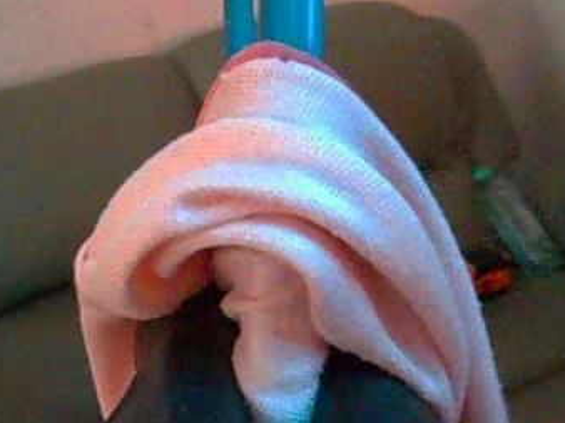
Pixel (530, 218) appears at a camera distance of one hundred twenty-seven centimetres.
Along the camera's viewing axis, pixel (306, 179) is seven centimetres out.
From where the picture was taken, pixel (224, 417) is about six centimetres away.
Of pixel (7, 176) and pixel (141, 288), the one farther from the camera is pixel (7, 176).
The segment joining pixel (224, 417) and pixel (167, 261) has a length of two centimetres.
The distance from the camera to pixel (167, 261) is seven centimetres.
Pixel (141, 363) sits seven centimetres from the camera.
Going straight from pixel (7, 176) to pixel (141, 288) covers ninety-five centimetres.
